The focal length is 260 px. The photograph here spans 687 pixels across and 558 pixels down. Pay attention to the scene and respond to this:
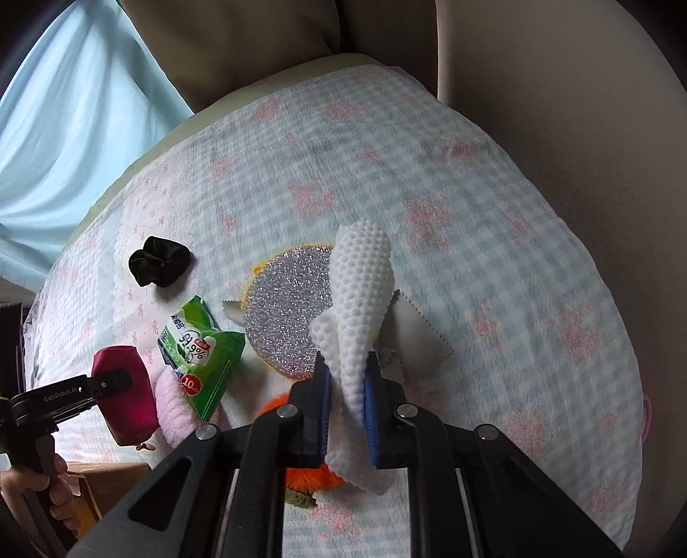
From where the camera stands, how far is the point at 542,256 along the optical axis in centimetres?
18.3

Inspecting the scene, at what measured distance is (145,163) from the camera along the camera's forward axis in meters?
0.373

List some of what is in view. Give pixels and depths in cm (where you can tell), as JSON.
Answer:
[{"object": "light blue curtain", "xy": [64, 128]}, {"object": "white dimpled cloth", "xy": [363, 300], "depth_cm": 11.5}]

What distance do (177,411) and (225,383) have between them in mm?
54

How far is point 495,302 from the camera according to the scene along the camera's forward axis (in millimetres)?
185

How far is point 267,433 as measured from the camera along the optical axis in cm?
6.5

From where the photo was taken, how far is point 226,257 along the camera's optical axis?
25.4cm

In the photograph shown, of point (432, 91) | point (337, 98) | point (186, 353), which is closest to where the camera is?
point (186, 353)

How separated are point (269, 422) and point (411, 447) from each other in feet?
0.138

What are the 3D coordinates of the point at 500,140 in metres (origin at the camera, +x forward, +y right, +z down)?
(0.388, 0.310, -0.304)

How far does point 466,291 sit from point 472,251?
0.119 ft

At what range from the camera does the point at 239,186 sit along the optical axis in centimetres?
28.0

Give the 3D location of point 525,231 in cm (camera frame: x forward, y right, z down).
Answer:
(19.3, 16.5, -5.7)

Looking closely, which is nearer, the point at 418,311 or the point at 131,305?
the point at 418,311

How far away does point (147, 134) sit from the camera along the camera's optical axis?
0.519 m

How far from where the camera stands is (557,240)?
0.591 feet

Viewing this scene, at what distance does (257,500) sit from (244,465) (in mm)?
12

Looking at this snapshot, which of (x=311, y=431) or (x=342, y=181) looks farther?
(x=342, y=181)
